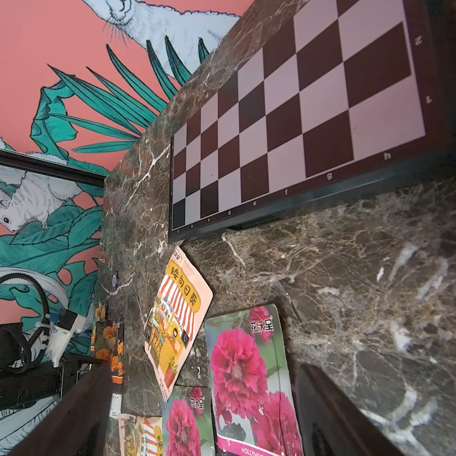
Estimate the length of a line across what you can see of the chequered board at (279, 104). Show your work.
Physical size ≈ 26.6 cm
Endpoints: (172, 141), (429, 55)
Size in the image = √((429 − 172)² + (141 − 55)²) = 271 px
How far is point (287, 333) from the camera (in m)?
0.21
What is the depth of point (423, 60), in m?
0.13
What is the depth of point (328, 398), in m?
0.07
